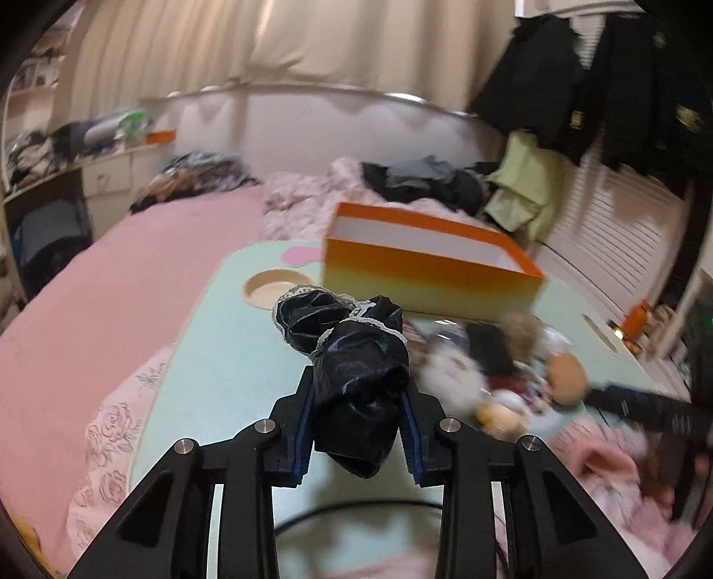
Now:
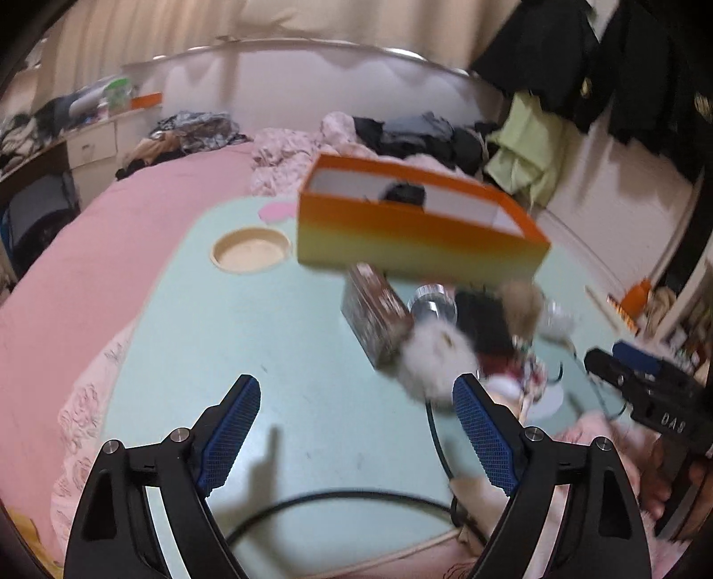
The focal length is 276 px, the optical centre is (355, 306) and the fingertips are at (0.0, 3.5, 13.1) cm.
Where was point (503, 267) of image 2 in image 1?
[505, 301]
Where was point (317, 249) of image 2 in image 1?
[342, 288]
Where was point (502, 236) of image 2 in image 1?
[505, 274]
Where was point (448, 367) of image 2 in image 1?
[460, 385]
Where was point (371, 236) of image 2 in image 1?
[389, 277]
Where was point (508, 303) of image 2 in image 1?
[509, 331]
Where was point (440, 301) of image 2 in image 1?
[452, 332]
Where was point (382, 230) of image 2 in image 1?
[399, 271]
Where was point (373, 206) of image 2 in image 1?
[389, 251]
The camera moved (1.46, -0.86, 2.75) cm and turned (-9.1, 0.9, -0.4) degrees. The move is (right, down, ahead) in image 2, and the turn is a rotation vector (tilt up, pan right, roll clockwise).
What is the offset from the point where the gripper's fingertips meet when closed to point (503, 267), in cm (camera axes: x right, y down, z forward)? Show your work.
Match in image 1: (505, 301)
Lens distortion: too large to triangulate
Depth ≈ 22.8 cm
Right of the camera ≈ 13.7 cm
Down from the camera ≈ -3.6 cm
Offset = (right, down, depth) - fingertips = (13.7, -3.6, 22.8) - (0.0, 3.5, 13.1) = (13.7, -7.1, 9.7) cm
Between the fingers? no
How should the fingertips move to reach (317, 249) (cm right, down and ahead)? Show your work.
Match in image 1: (342, 288)
Lens distortion: small
Corrected for the turn = (342, 288) rotated by (9.1, -0.9, 0.4) degrees = (338, 243)
Shift in x = 338 - 317 = 21 px
Pixels from centre = 338 - 355 = -17 px
Depth = (focal length * move right - pixels from centre * move ahead) / shift = (276 * 1.46 - (-17) * 2.75) / 21 = (402.96 - (-46.75)) / 21 = 449.71 / 21 = 21.4 cm
Right of the camera ≈ -3.1 cm
Down from the camera ≈ -4.5 cm
Offset = (right, down, depth) - fingertips = (-3.1, -4.5, 21.4) - (0.0, 3.5, 13.1) = (-3.1, -8.0, 8.3) cm
Between the fingers? no
